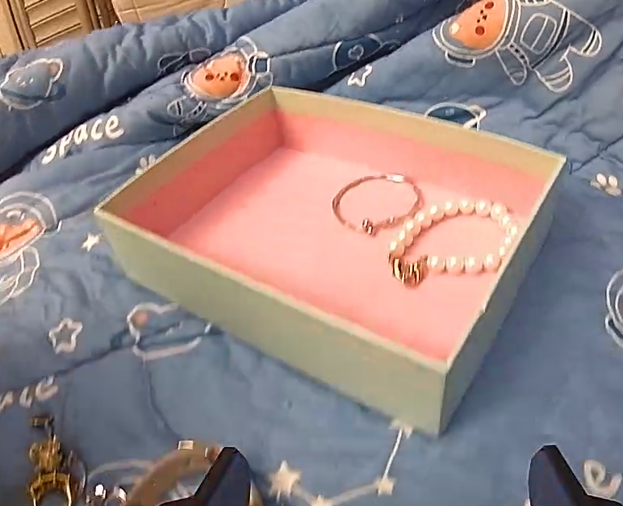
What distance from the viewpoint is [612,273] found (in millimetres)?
225

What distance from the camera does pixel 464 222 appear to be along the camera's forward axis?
0.27 metres

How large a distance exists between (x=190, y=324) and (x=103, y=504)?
0.322 feet

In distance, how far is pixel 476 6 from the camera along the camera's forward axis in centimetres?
30.5

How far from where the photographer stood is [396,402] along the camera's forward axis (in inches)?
6.93

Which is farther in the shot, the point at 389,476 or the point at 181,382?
the point at 181,382

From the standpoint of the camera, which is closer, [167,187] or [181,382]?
[181,382]

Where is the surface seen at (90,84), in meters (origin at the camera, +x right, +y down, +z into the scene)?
(-0.178, -0.137, 0.353)

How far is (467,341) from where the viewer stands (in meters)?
0.16

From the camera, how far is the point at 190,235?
0.969 feet

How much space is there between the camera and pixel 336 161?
0.33m

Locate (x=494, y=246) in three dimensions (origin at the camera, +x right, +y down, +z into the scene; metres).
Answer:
(0.097, -0.005, 0.252)

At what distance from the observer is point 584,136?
0.957ft

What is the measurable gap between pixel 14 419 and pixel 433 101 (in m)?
0.34

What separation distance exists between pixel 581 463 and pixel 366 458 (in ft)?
0.28

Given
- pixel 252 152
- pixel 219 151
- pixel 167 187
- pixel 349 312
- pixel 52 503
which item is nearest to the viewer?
pixel 52 503

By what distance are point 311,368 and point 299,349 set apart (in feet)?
0.04
